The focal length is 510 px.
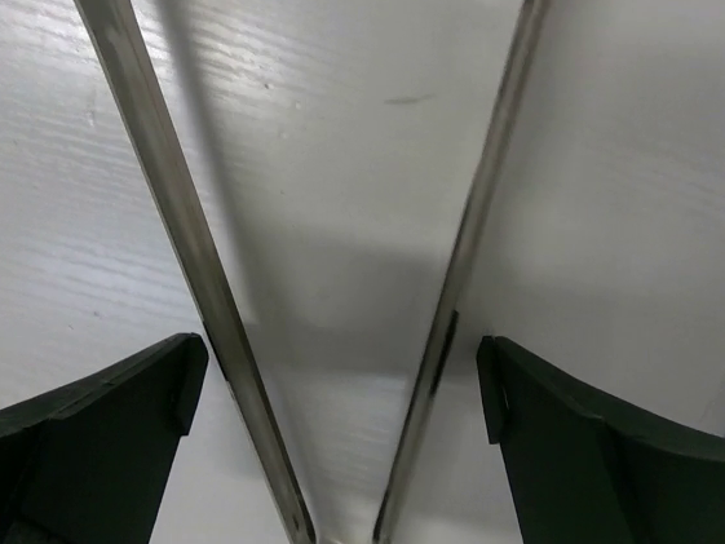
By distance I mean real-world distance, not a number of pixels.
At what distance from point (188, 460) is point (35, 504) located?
0.330 feet

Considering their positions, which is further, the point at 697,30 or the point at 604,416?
the point at 697,30

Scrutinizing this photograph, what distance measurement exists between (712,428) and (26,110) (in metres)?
0.221

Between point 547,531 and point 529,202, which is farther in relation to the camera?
point 529,202

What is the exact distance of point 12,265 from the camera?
155mm

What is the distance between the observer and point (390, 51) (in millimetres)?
128

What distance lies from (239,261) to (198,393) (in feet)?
0.138

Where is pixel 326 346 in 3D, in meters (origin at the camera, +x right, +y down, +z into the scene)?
(-0.011, 0.023, 0.155)

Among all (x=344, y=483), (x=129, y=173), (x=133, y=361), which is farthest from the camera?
(x=344, y=483)

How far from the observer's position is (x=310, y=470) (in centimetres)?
17.0

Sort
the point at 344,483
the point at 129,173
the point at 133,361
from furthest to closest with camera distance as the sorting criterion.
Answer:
the point at 344,483
the point at 129,173
the point at 133,361

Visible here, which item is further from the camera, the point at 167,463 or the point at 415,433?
the point at 415,433

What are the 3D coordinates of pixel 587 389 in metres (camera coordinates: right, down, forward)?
(0.045, 0.024, 0.101)

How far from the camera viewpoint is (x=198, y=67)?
0.435 ft

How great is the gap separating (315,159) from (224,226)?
0.109 feet

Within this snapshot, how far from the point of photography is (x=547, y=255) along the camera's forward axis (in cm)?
14.1

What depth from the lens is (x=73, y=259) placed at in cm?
15.3

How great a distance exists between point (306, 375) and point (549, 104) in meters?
0.103

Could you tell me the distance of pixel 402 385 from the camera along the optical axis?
6.18 inches

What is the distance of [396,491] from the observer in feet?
0.555

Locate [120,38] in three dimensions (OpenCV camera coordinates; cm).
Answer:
(-6.2, -6.0, 13.0)

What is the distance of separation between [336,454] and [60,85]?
0.137 metres

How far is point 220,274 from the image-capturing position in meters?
0.150
